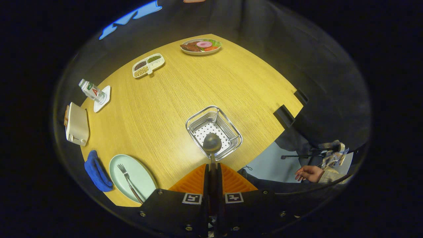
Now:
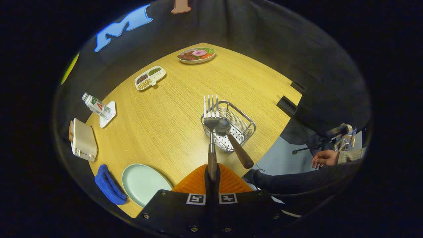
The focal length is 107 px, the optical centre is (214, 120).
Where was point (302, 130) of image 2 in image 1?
[295, 137]
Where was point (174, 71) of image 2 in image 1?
[173, 61]
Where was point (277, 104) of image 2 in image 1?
[274, 113]
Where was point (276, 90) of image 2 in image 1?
[277, 97]
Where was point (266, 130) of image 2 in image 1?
[256, 139]
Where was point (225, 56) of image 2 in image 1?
[230, 51]
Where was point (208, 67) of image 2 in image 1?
[209, 61]
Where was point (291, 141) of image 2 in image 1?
[283, 146]
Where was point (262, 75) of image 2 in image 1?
[266, 77]
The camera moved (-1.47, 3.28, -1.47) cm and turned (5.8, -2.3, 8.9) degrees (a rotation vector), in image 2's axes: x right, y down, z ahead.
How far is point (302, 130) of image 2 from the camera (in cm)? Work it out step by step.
In image 1: (295, 137)
Lens distortion: too large to triangulate
Depth ≈ 105.3 cm
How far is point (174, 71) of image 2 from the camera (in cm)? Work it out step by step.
In image 1: (173, 61)
Lens distortion: too large to triangulate
Depth ≈ 43.5 cm
